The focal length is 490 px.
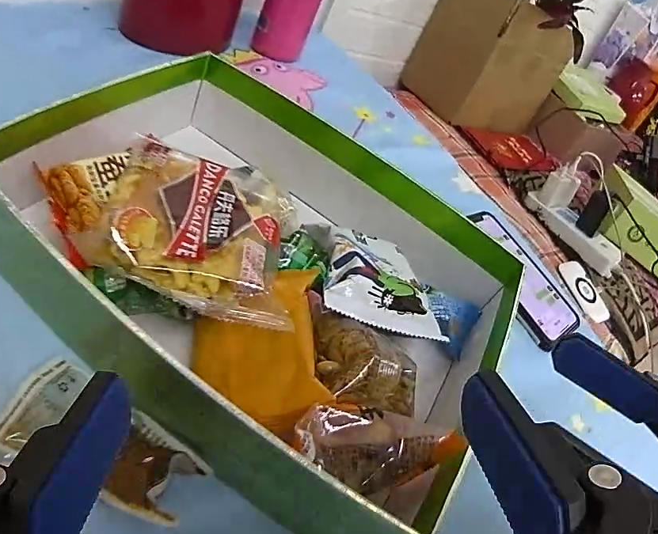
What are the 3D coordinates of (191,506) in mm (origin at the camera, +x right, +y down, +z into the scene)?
(-61, 111, 199)

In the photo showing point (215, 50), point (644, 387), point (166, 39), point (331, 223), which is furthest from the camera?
point (215, 50)

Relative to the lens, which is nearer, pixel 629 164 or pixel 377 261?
pixel 377 261

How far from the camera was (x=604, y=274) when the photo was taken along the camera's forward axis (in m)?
0.668

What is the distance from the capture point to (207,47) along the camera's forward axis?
0.482 m

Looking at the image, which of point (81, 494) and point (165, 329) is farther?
point (165, 329)

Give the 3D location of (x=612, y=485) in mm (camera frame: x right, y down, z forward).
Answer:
(52, 40, 72)

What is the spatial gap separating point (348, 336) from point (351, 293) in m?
0.025

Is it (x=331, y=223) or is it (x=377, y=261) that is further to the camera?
(x=331, y=223)

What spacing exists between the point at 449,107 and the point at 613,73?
857 millimetres

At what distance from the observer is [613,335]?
1.910ft

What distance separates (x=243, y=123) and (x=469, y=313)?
0.715ft

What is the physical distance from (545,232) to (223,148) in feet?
1.687

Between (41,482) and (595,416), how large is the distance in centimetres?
39.6

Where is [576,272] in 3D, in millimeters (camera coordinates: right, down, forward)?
(344, 11, 618)

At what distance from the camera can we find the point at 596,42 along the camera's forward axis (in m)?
1.063

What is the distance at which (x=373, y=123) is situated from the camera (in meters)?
0.511

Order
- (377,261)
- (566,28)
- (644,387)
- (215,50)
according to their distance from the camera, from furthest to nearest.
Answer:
(566,28), (215,50), (377,261), (644,387)

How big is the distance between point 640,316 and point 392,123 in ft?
1.604

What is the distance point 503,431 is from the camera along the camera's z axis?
94 millimetres

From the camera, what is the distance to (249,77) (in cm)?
33.2

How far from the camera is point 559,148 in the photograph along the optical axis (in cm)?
86.1

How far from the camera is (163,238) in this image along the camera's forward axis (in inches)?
8.30
